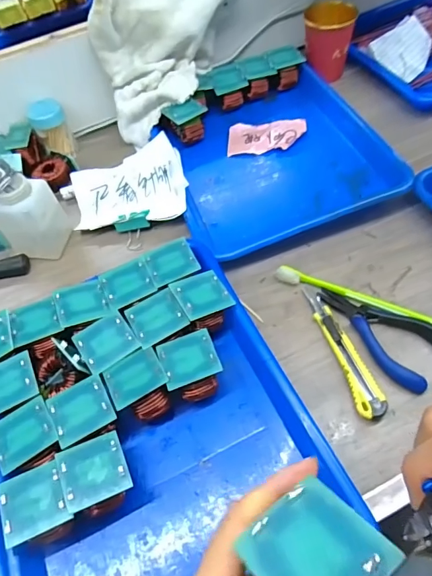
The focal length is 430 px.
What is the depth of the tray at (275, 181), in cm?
53.7
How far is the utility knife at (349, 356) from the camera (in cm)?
38.9
